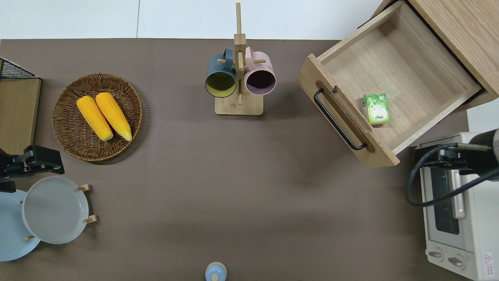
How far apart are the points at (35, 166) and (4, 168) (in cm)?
5.7
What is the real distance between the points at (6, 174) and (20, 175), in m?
0.02
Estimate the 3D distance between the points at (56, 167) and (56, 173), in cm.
1.7
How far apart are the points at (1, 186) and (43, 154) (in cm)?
12.2
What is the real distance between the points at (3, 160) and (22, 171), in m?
0.04
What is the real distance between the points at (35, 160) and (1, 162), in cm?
3.9
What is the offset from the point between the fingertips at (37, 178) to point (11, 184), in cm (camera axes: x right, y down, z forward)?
-4.1, 0.9, -1.1
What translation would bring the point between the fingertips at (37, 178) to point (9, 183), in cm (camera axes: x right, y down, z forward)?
-4.2, 0.8, -1.3
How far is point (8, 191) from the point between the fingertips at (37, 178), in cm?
4.7
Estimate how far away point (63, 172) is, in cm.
52.0
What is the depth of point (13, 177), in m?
0.44
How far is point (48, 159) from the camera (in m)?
0.45
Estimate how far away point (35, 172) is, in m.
0.46
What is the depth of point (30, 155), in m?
0.43
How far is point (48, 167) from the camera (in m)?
0.47
